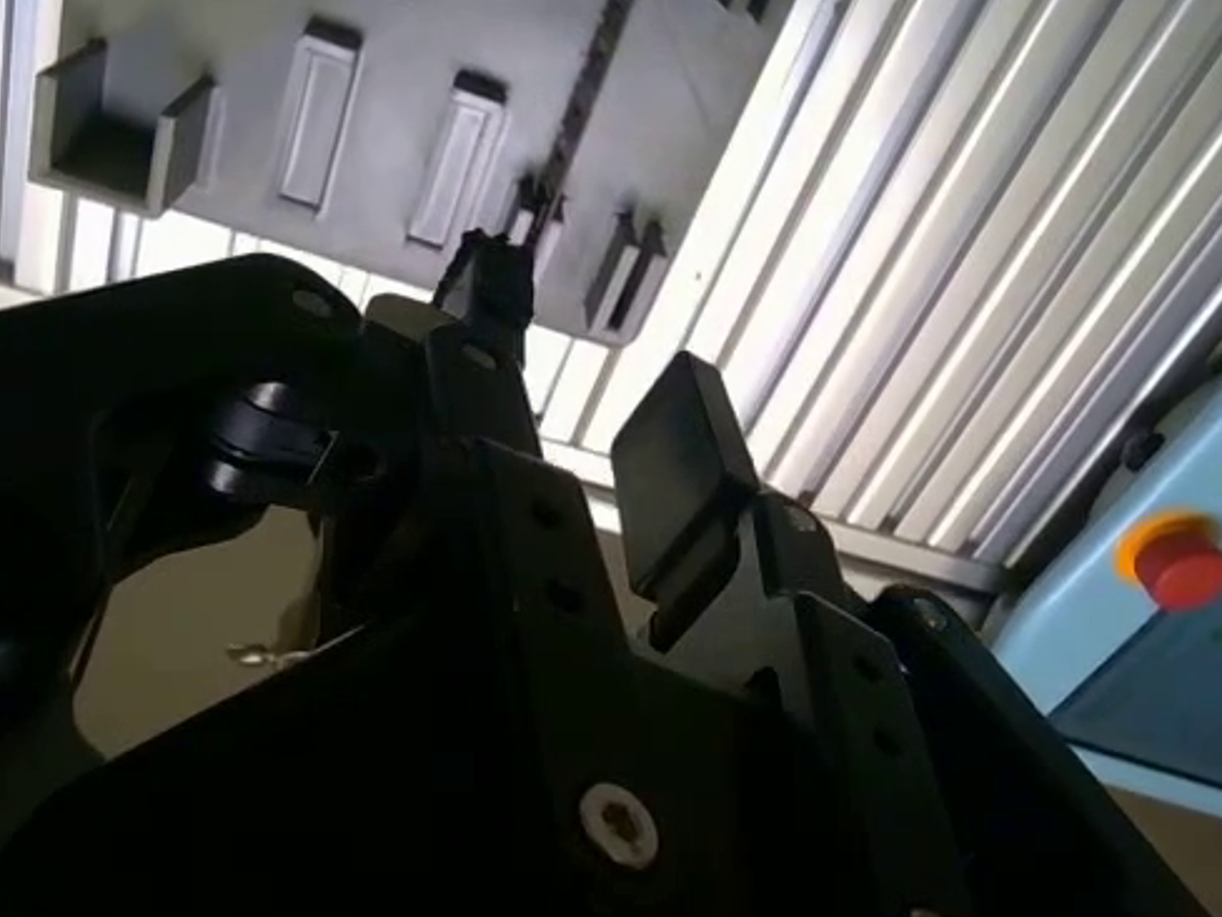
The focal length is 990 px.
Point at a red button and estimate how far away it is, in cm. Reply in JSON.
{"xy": [1185, 572], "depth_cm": 35.0}
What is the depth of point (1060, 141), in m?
0.329
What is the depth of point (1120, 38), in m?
0.311
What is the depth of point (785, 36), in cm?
31.0
